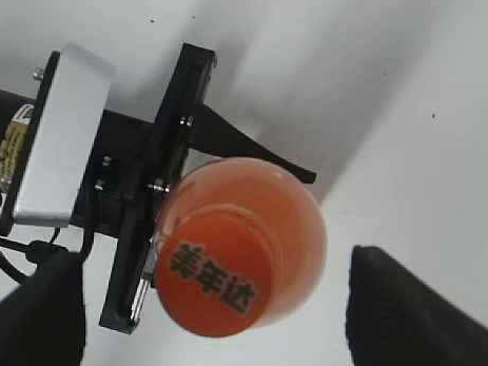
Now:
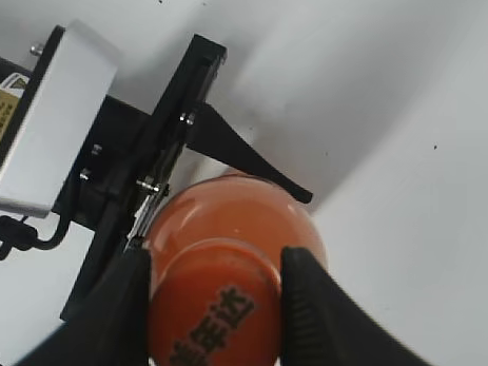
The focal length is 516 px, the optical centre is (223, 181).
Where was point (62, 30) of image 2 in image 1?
[58, 53]
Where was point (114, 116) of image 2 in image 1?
[117, 128]
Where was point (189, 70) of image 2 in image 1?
[182, 76]
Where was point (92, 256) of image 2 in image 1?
[118, 266]
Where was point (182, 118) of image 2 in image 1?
[182, 122]
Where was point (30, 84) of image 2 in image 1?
[35, 108]
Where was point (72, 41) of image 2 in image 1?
[68, 62]
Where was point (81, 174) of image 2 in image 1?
[96, 185]
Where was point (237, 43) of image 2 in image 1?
[229, 48]
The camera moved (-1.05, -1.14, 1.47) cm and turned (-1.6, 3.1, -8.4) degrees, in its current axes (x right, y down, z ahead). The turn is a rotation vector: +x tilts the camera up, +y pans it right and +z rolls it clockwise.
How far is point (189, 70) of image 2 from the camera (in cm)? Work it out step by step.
Same point in image 1: (182, 76)
Lens distortion: small
Without the rotation = (182, 76) rotated by (1.6, -3.1, 8.4) degrees = (171, 53)
Parallax in x = 171 - 189 = -18 px
Pixels from centre = 171 - 223 = -52 px
Depth = (focal length * move right - pixels from centre * move ahead) / parallax = (516 * (-1.05) - (-52) * 1.47) / (-18) = (-541.8 - (-76.44)) / (-18) = -465.36 / (-18) = 25.9 cm
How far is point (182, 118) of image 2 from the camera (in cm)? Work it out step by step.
Same point in image 1: (182, 122)
Lens distortion: small
Without the rotation = (182, 122) rotated by (1.6, -3.1, 8.4) degrees = (164, 100)
Parallax in x = 164 - 182 = -18 px
Pixels from centre = 164 - 223 = -59 px
Depth = (focal length * move right - pixels from centre * move ahead) / parallax = (516 * (-1.05) - (-59) * 1.47) / (-18) = (-541.8 - (-86.73)) / (-18) = -455.07 / (-18) = 25.3 cm
